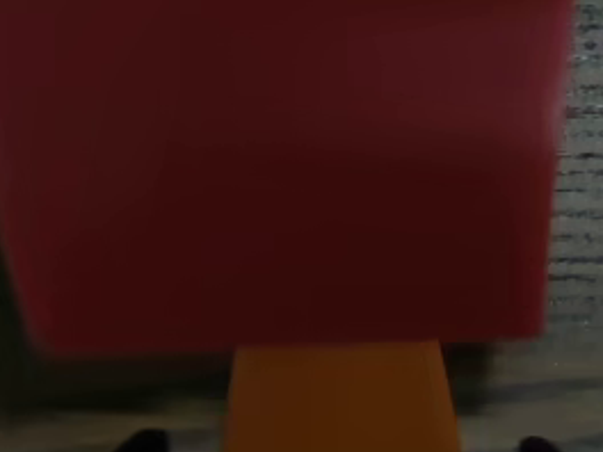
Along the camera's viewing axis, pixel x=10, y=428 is 0.110 m out.
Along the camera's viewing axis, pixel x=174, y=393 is 0.106 m out.
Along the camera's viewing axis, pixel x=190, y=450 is 0.111 m out.
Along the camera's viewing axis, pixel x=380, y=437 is 0.080 m out.
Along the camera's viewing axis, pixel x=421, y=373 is 0.088 m out.
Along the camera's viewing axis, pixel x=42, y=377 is 0.105 m out.
